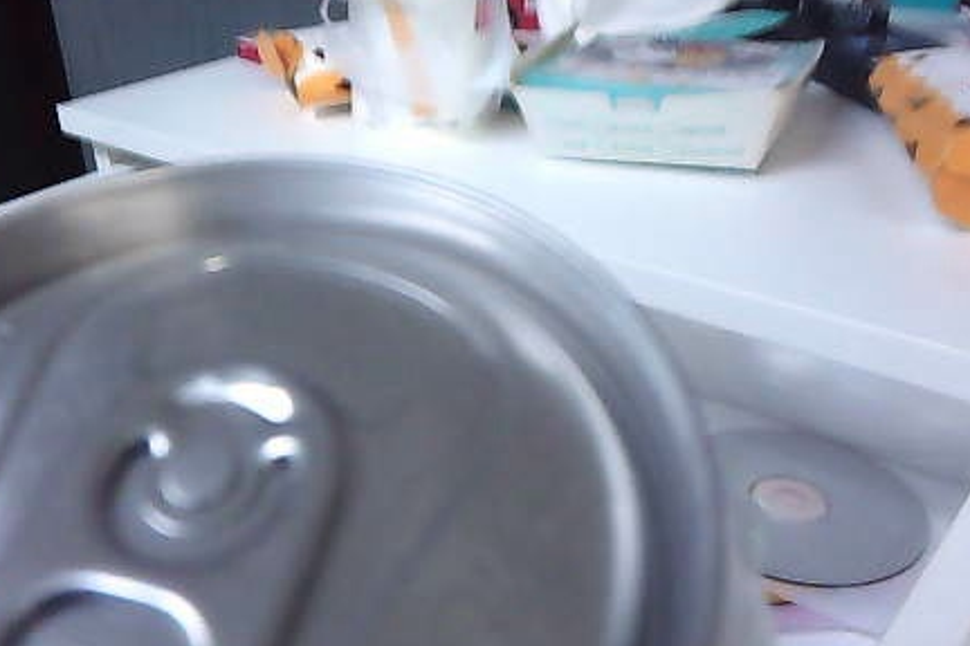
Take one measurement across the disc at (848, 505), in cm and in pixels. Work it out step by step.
True size ~ 8.1 cm
Opposite edges: (744, 505), (921, 505)
Size in pixels = 921 - 744 = 177 px
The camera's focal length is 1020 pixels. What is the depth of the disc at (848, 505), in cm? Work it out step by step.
Depth = focal length * true size / size in pixels = 1020 * 8.1 / 177 = 46.7 cm
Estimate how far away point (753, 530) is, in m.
0.463
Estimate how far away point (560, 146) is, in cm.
50.0
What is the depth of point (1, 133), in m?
1.586
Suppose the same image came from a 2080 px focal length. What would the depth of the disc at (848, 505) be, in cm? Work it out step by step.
Depth = focal length * true size / size in pixels = 2080 * 8.1 / 177 = 95.2 cm
